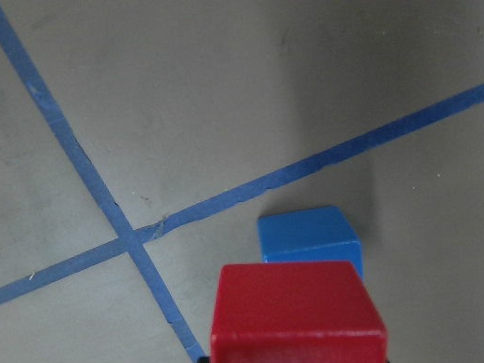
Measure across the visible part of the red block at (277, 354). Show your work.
Real span ≈ 4.8 cm
Edge pixels: (211, 354), (385, 354)
Span in the image = 385 − 211 = 174 px
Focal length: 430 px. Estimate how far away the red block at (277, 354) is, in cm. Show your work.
Distance = focal length × real span / span in the image = 430 × 4.8 / 174 = 11.9 cm
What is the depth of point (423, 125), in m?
0.238
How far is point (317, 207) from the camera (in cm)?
25.3
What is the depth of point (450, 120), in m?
0.239
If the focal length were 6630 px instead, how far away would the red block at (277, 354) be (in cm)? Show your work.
Distance = focal length × real span / span in the image = 6630 × 4.8 / 174 = 182.9 cm
